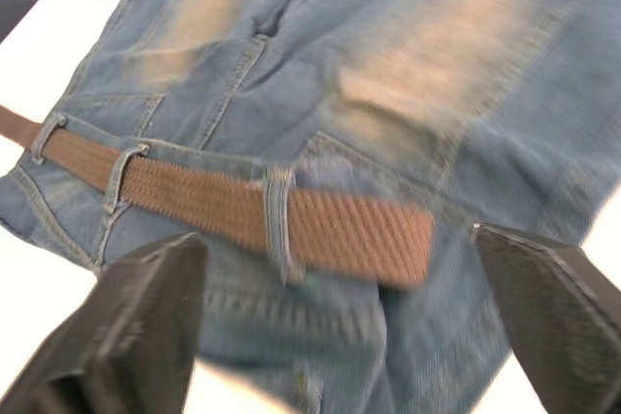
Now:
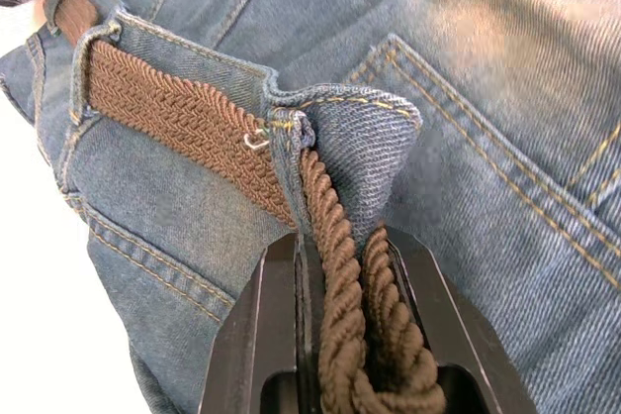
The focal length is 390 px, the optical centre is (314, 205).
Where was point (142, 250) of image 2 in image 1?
hidden
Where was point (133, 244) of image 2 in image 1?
hidden
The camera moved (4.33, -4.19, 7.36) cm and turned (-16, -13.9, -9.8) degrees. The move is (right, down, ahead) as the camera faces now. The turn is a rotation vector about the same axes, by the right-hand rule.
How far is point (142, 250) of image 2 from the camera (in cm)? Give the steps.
In image 1: hidden, so can't triangulate
Depth by eye ≈ 12.1 cm
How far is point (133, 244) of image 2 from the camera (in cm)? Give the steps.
In image 1: hidden, so can't triangulate
Depth by eye ≈ 12.3 cm
